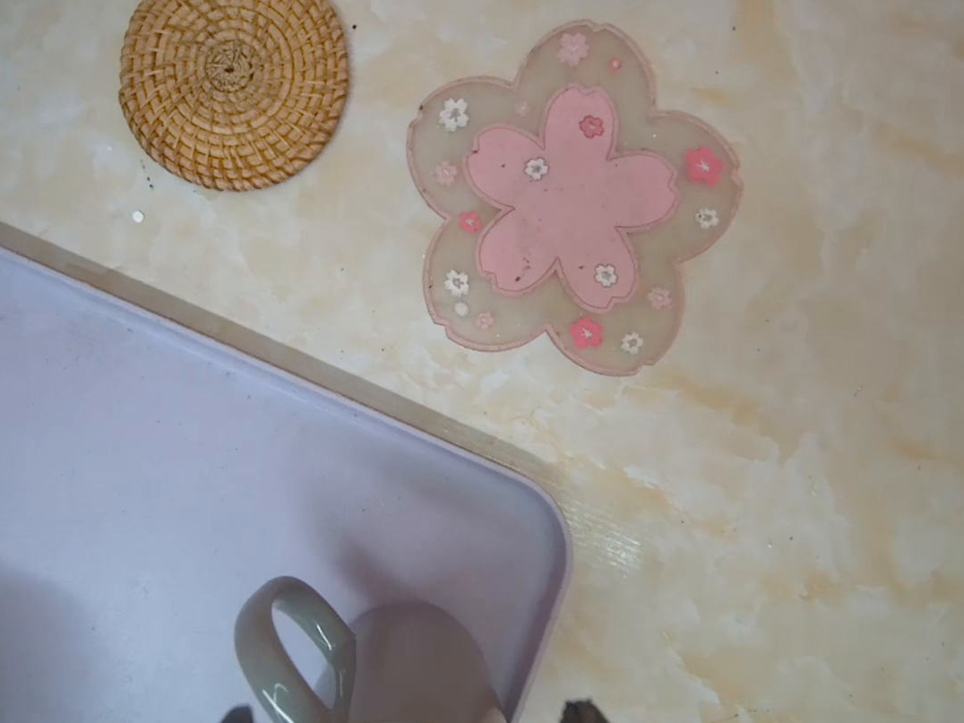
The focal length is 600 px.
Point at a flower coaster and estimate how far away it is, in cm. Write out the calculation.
Position in the image: (581, 189)
Edge pixels: (410, 162), (728, 223)
Span in the image = sqrt((728 - 410)^2 + (223 - 162)^2) = 324 px
Actual span: about 15.0 cm
Distance from the camera = focal length * actual span / span in the image = 600 * 15.0 / 324 = 27.8 cm
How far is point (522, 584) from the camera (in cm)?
27.2
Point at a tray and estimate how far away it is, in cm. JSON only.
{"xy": [2, 488], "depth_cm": 27.8}
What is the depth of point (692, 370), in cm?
27.8
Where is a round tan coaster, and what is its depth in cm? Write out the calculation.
Position in the image: (235, 70)
Edge pixels: (121, 65), (348, 75)
Span in the image = sqrt((348 - 121)^2 + (75 - 65)^2) = 227 px
Actual span: about 10.7 cm
Distance from the camera = focal length * actual span / span in the image = 600 * 10.7 / 227 = 28.3 cm
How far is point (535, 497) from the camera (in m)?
0.27
